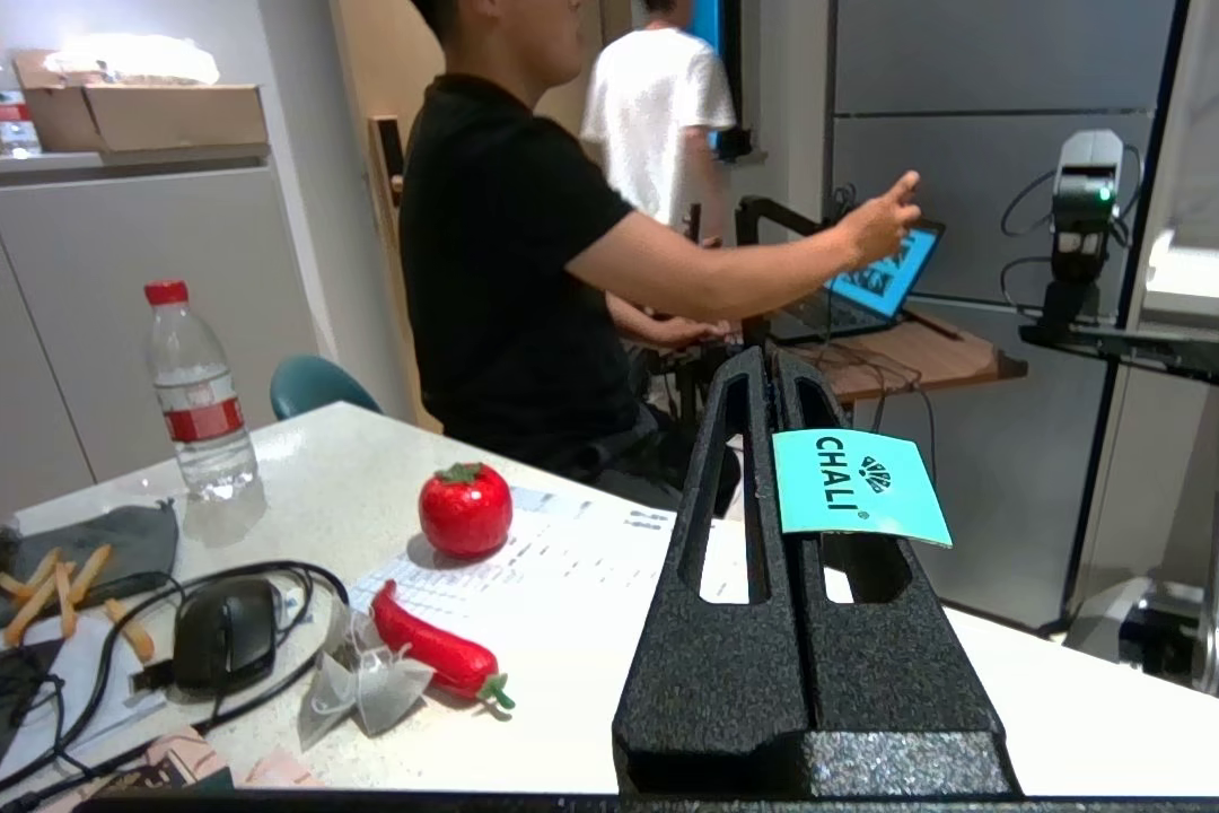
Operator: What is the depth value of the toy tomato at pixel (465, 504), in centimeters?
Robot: 58.9 centimeters or so.
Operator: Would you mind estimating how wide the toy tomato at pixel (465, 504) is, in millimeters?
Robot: roughly 72 millimeters
